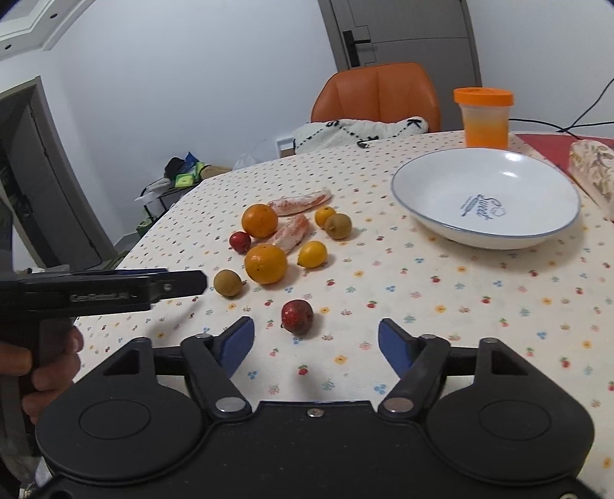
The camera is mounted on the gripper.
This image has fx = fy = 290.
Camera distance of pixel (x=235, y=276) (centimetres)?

26.0

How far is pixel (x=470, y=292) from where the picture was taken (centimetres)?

19.4

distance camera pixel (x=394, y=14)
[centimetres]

116.8

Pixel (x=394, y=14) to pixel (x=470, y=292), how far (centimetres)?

173.8

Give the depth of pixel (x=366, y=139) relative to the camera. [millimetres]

855

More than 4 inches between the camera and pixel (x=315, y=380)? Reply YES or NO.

YES

